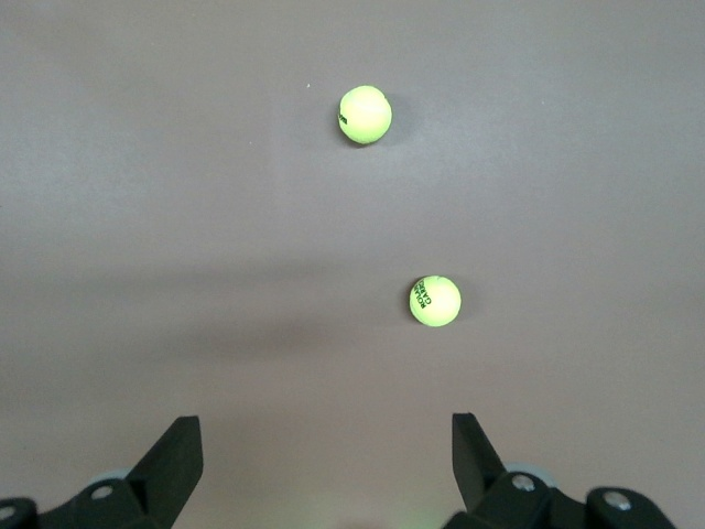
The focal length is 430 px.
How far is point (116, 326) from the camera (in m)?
0.615
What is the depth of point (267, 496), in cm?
66.3
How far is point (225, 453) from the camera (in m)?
0.650
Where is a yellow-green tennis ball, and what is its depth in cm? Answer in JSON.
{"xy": [434, 300], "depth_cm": 55.3}
